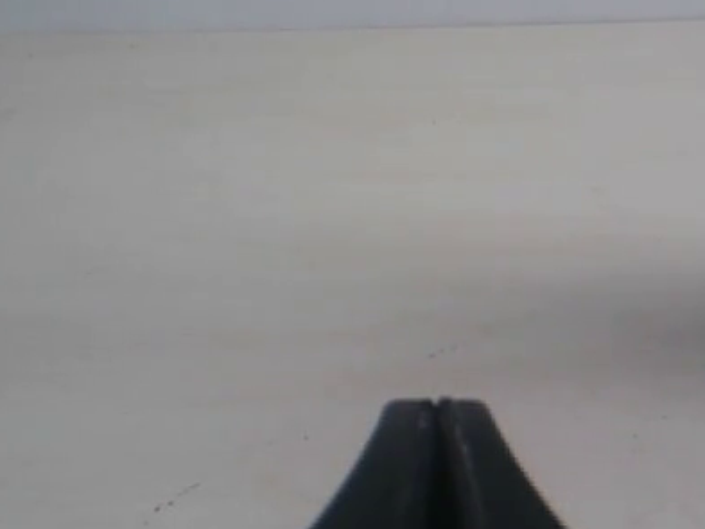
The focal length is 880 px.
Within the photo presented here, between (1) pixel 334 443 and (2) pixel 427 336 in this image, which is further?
(2) pixel 427 336

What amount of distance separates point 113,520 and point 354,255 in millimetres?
165

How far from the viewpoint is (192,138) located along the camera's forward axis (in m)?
0.535

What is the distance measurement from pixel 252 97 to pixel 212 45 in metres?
0.092

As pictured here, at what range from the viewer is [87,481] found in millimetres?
339

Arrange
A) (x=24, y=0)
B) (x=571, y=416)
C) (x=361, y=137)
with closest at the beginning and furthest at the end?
(x=571, y=416)
(x=361, y=137)
(x=24, y=0)

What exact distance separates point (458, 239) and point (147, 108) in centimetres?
24.3

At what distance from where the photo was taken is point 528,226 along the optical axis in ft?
1.436

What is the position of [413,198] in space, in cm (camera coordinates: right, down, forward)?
(3.2, -3.5, 46.6)

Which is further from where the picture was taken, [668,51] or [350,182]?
[668,51]

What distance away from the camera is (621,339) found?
36.9 cm

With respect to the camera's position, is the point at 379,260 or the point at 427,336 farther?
the point at 379,260

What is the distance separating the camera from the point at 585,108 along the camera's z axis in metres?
0.528

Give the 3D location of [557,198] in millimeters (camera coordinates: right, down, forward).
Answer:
(107, -35, 455)

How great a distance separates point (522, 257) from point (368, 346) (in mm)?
93

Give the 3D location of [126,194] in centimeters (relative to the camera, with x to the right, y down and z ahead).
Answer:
(-12.2, -3.8, 49.2)

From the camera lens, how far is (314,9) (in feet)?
2.103

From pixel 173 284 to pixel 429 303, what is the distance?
0.401 ft

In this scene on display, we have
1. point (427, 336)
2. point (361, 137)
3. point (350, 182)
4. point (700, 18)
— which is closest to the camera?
point (427, 336)

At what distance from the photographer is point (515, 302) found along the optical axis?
39.4 centimetres

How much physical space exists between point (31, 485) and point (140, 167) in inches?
8.63

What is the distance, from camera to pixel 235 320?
40.2 centimetres

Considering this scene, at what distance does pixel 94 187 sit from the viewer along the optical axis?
1.641 ft
